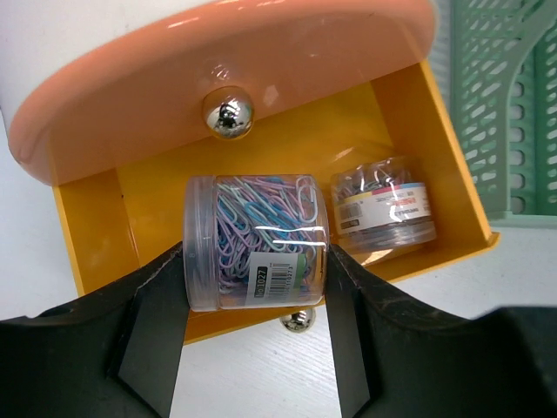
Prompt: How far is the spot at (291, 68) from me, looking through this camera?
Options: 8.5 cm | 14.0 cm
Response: 14.0 cm

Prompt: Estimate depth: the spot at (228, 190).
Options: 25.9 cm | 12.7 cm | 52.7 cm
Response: 12.7 cm

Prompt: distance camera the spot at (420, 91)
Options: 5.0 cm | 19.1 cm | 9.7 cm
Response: 19.1 cm

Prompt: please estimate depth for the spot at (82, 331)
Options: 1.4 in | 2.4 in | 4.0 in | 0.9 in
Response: 2.4 in

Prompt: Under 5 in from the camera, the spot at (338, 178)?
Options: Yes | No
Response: No

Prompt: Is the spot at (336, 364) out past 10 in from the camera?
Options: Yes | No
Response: No

